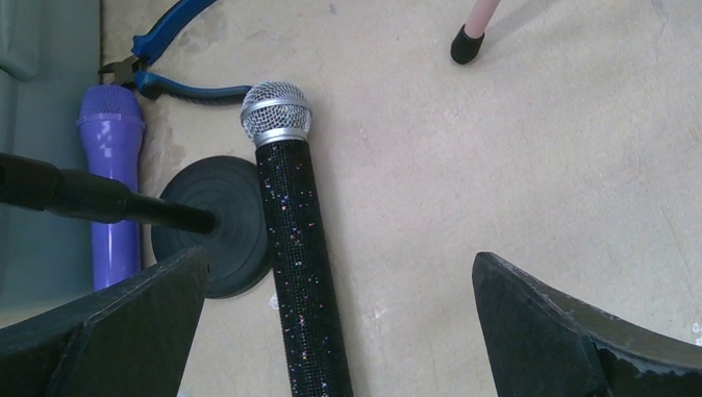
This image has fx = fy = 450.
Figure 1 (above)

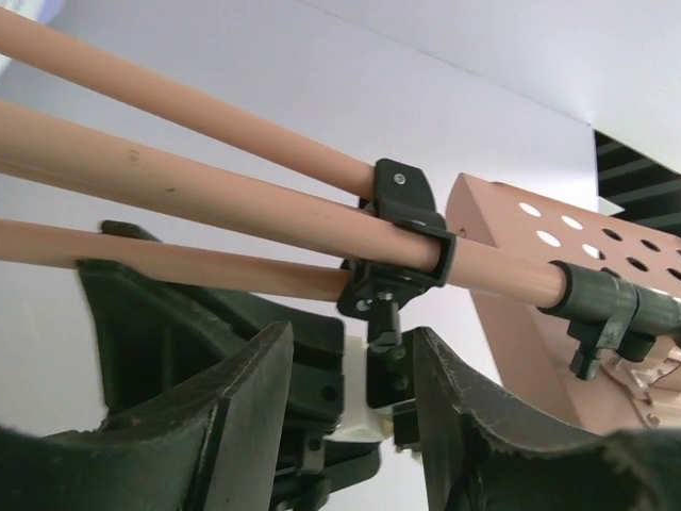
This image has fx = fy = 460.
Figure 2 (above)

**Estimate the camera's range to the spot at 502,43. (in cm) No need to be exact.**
73 centimeters

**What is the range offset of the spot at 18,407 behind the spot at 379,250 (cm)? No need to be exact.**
38 centimeters

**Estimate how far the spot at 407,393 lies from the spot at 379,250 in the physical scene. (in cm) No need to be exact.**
12 centimeters

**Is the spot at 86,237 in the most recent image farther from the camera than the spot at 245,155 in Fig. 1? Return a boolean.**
false

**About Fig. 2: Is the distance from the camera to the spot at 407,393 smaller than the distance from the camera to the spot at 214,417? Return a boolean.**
false

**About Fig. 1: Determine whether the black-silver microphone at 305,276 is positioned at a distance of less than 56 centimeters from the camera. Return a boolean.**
true

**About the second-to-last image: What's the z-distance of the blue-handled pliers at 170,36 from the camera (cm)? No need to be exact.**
40 centimeters

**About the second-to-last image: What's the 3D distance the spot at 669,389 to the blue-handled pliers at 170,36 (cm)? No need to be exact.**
43 centimeters

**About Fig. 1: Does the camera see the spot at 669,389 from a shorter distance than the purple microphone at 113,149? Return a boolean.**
true

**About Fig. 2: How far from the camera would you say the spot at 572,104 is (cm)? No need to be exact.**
83 centimeters

